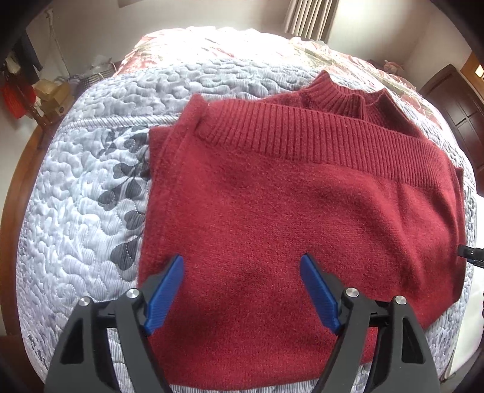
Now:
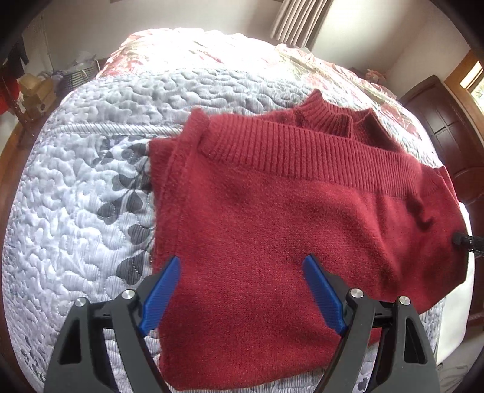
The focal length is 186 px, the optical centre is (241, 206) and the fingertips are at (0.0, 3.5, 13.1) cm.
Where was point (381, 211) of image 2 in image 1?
[401, 200]
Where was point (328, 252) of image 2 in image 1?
[338, 244]
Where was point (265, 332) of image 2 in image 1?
[258, 332]
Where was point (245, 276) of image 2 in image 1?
[239, 268]
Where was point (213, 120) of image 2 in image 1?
[213, 105]
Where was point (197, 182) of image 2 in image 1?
[192, 164]
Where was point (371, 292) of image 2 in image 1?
[388, 293]
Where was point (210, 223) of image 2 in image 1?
[204, 207]
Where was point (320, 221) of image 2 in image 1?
[329, 208]
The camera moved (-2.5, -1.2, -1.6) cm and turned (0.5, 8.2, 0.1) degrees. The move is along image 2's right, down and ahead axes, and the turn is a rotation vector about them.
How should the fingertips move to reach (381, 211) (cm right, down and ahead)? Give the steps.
In image 1: (401, 200)
Lens distortion: too large to triangulate
Depth ≈ 19.4 cm
Right of the camera ≈ 18.4 cm
Down from the camera ≈ 0.7 cm
Offset = (right, down, depth) - fingertips = (18.4, 0.7, 19.4) - (0.0, 3.5, 13.1) = (18.4, -2.8, 6.3) cm
Between the fingers? no
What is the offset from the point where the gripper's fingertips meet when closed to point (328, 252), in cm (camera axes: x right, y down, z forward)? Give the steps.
In image 1: (338, 244)
Lens distortion: large, but it has little effect on this depth
Without the rotation = (338, 244) rotated by (-0.5, -8.2, -0.1) degrees = (306, 243)
Parallax in x = 306 - 328 = -22 px
Pixels from centre = 306 - 241 = 65 px
Depth = (focal length · move right - pixels from centre · move ahead) / parallax = (186 · (-2.5) - 65 · (-1.6)) / (-22) = (-465 - (-104)) / (-22) = -361 / (-22) = 16.4 cm
Right of the camera ≈ 8.5 cm
Down from the camera ≈ 4.5 cm
Offset = (right, down, depth) - fingertips = (8.5, 4.5, 16.4) - (0.0, 3.5, 13.1) = (8.5, 1.0, 3.3) cm
Between the fingers? no
